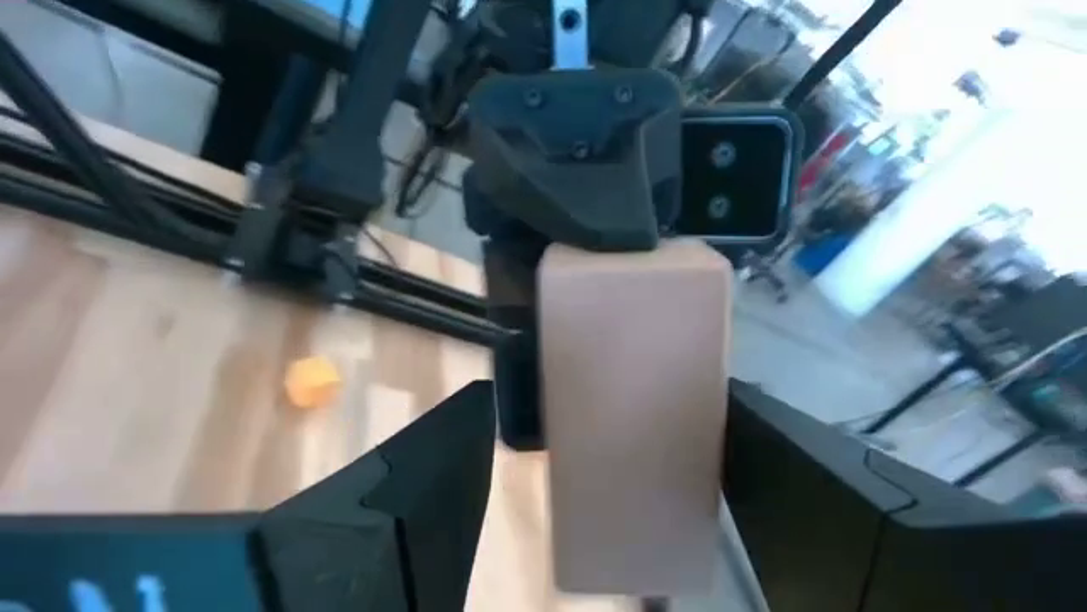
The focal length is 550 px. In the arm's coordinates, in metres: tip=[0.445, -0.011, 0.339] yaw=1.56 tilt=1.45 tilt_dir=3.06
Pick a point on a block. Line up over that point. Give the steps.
Block: pixel (637, 391)
Spot straight below the gripper: (603, 404)
Offset right in the image ~ -0.002 m
Offset up in the image ~ -0.010 m (as if seen from straight overhead; perspective puts the point's pixel above the landing spot)
Image right, in the arm's axes = (cos(yaw), sin(yaw)) = (cos(1.56), sin(1.56)) = (0.011, 1.000)
Image up, in the arm's axes = (-sin(yaw), cos(yaw)) = (-1.000, 0.011)
Move = offset right * image right + offset up * image up = -0.002 * (0.011, 1.000) + (-0.010) * (-1.000, 0.011) = (0.010, -0.002) m
Target = tip + move = (0.445, -0.011) + (0.010, -0.002) = (0.455, -0.013) m
Length of the move = sqrt(0.010**2 + (-0.002)**2) = 0.010 m
Lined up before the move (within 0.02 m)? 0.010 < 0.02, so yes
